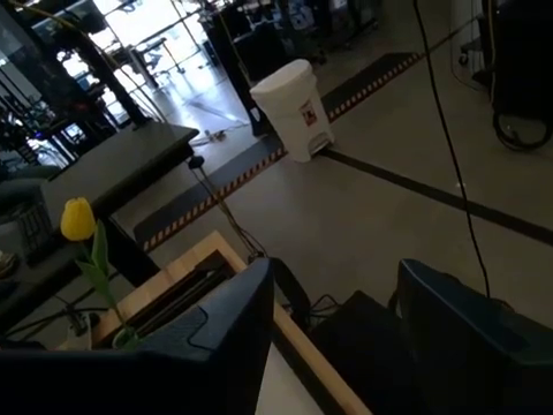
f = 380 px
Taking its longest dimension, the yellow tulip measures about 4.7 cm.
